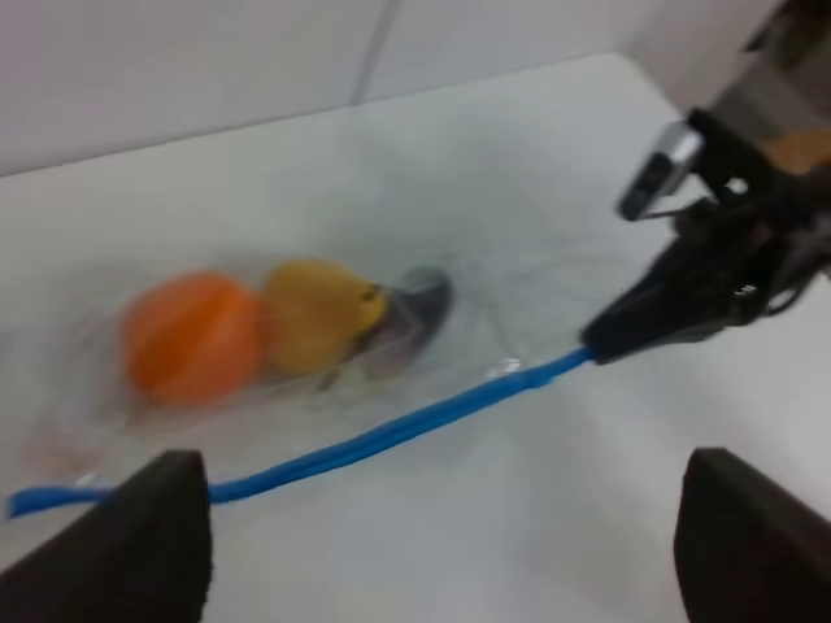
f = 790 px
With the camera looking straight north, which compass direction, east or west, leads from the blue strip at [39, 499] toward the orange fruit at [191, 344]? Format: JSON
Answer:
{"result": "east"}
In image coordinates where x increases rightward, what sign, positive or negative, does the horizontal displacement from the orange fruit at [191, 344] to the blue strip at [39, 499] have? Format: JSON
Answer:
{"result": "negative"}
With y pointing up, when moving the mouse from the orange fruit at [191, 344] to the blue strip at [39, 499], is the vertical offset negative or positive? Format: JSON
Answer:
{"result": "negative"}
